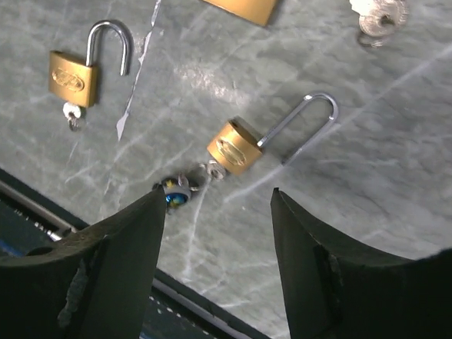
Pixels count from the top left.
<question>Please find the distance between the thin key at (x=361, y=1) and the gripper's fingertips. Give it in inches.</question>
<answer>4.9 inches</answer>
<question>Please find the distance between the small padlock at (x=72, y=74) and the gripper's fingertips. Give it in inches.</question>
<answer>5.8 inches</answer>
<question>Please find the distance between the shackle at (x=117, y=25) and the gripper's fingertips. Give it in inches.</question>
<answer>5.5 inches</answer>
